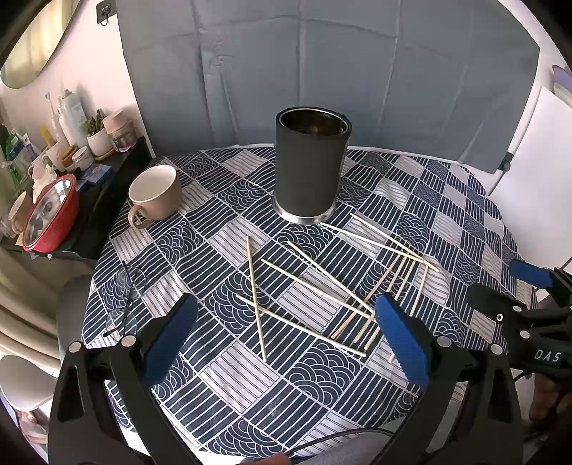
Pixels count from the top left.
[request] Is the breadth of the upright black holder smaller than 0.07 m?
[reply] No.
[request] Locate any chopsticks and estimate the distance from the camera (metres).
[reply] 315,286, 0.305 m
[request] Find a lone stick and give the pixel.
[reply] 255,297
